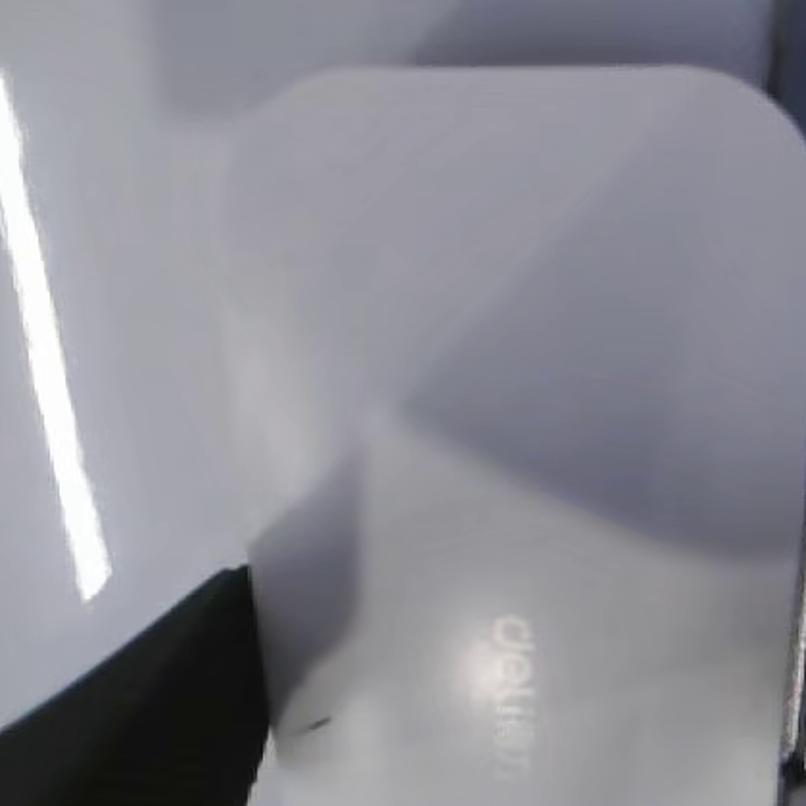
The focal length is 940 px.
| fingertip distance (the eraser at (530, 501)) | 25 millimetres |
